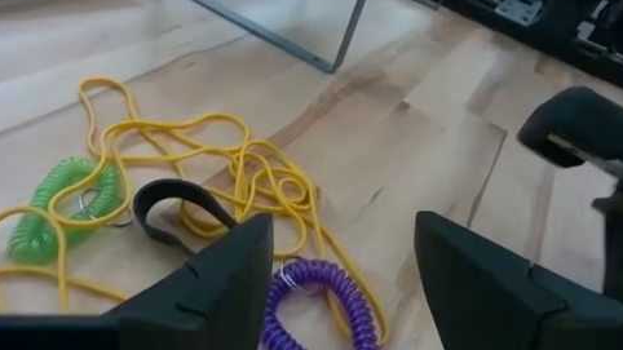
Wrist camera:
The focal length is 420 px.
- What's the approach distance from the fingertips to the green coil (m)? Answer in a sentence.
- Projected onto the approach axis, the distance from the fingertips to the green coil comes to 0.043 metres.
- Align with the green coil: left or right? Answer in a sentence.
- In this image, the green coil sits on the gripper's left.
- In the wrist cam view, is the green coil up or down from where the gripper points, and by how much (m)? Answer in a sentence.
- In the gripper's frame, the green coil's up/down displacement from the approach line is 0.033 metres down.
